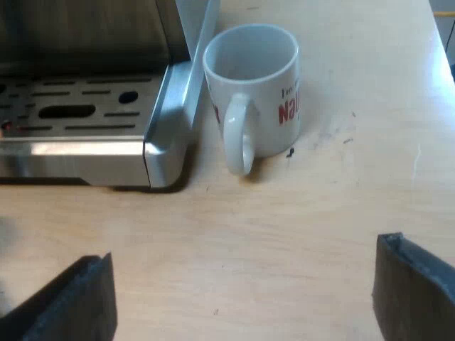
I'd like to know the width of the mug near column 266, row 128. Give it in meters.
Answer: 0.077 meters
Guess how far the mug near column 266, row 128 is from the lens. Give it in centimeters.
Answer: 38.5 centimeters
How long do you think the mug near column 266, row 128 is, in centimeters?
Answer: 12.1 centimeters
